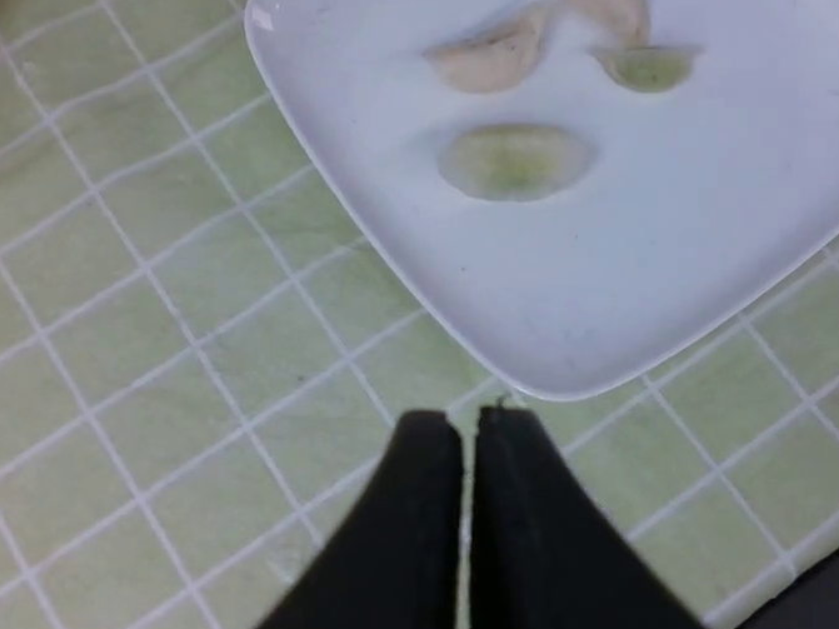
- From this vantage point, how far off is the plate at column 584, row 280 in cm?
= 46.2
